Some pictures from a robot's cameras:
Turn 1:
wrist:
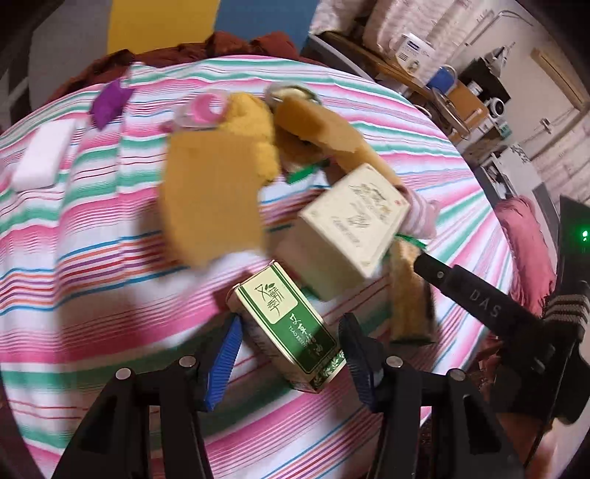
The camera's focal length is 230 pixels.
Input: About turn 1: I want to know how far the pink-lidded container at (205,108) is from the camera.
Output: 5.8 inches.
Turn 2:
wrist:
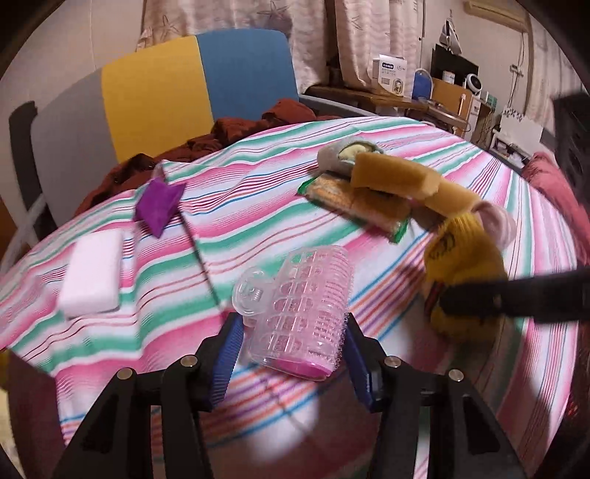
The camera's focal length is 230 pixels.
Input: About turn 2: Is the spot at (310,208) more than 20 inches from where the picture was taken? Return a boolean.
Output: False
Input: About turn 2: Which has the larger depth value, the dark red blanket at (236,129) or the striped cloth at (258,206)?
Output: The dark red blanket.
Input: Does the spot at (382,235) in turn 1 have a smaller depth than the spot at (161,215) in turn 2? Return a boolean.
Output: True
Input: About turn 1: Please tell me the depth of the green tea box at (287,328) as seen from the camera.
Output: 4.5 inches.
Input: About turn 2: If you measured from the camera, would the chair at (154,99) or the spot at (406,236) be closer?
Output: The spot at (406,236).
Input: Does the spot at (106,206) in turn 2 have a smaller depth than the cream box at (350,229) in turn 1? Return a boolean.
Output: False
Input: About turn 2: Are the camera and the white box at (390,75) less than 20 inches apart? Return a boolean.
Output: False
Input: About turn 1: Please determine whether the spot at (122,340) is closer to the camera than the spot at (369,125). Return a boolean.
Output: True
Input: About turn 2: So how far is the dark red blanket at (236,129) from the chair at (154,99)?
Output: 14.3 inches.
